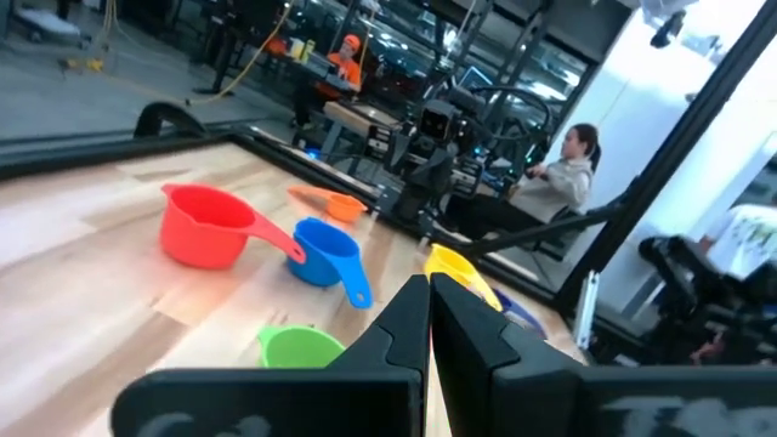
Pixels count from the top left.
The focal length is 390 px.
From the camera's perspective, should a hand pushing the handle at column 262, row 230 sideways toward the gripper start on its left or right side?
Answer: left
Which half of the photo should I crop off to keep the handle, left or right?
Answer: right
